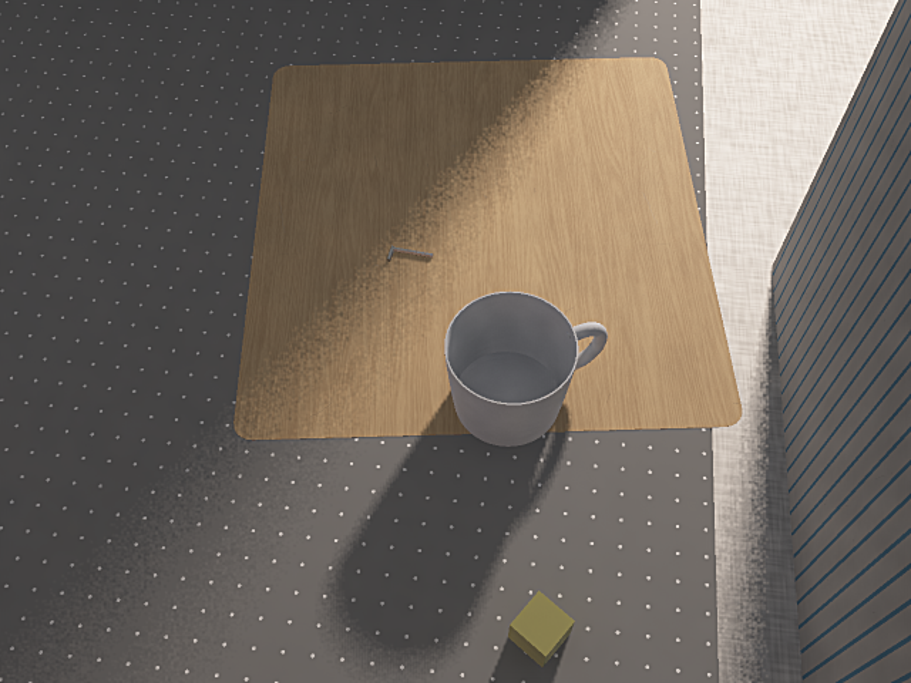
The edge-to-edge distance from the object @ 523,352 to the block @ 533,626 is 4.3 inches.
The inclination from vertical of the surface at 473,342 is 5°.
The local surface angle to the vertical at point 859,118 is 0°.
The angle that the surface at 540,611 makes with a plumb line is 90°.
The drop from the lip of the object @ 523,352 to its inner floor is 2.7 inches.
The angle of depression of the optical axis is 58°.
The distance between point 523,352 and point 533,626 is 8.3 inches.
